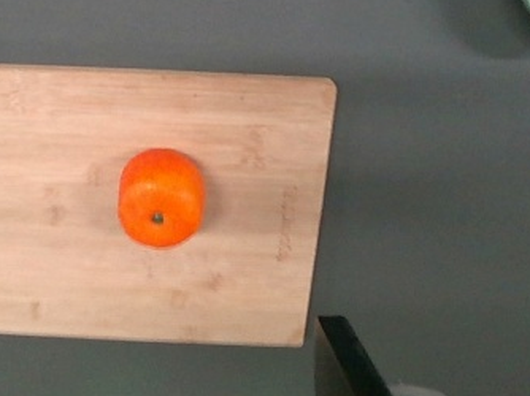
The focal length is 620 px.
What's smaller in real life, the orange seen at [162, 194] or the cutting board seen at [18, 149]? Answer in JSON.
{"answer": "orange"}
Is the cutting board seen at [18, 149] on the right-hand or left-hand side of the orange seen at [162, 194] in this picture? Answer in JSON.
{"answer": "left"}
